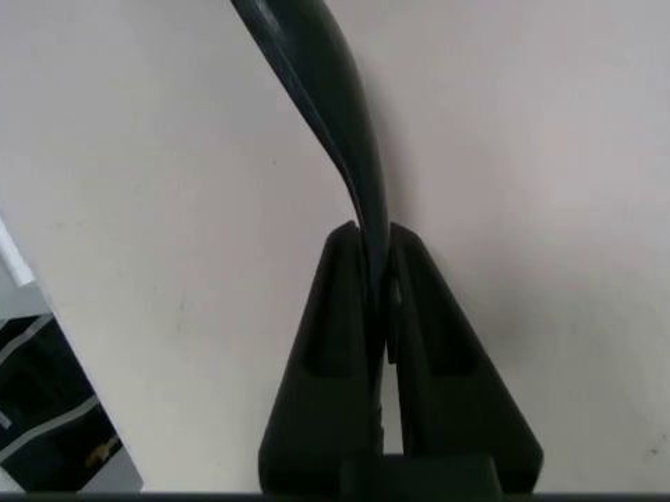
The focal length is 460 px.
Compute the norm of the vector from the point at column 631, row 38 to the point at column 600, row 410.
(1) 7.2cm (2) 11.8cm (3) 19.3cm
=> 2
At what distance from the camera does the point at column 392, row 282 appear?
(1) 10.6cm (2) 5.4cm
=> 1
Compute the norm of the vector from the point at column 392, row 282 to the point at column 264, row 343.
(1) 5.2cm (2) 3.5cm
=> 1
Estimate the camera's range to the point at column 166, row 255.
(1) 7.9cm (2) 13.9cm
=> 2
Estimate, in the real 3D scene, the distance from the point at column 265, row 232 to the point at column 115, row 367.
(1) 6.1cm (2) 10.2cm
=> 1
Tell me the distance from the viewpoint to the point at column 631, row 38.
(1) 14.2cm (2) 28.5cm
=> 1
